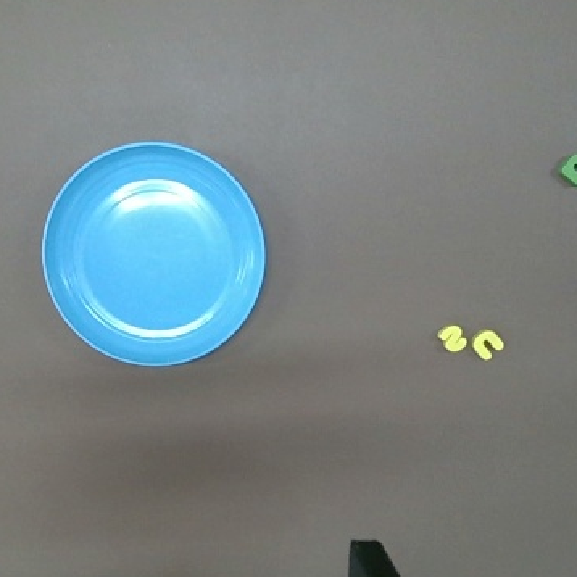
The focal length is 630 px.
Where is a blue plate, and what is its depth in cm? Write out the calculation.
Location: (153, 231)
Opposite edges: (153, 142), (153, 365)
Apparent span = 365 - 142 = 223 px
Physical span ≈ 19.7 cm
Depth = focal length * physical span / apparent span = 630 * 19.7 / 223 = 55.7 cm
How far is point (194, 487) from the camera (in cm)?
60.9
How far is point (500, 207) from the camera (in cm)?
56.0
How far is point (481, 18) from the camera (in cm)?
53.5
